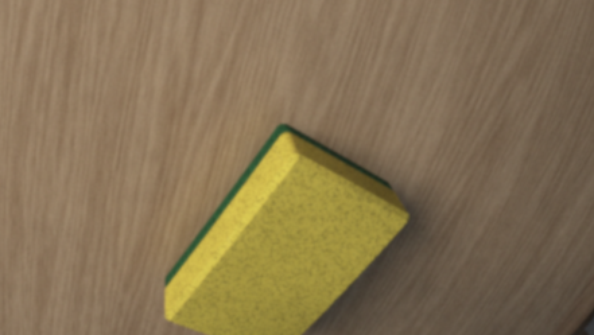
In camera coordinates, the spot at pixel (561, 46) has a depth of 20.1 cm.
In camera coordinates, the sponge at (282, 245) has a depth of 18.8 cm.
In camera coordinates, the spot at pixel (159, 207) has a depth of 19.9 cm.
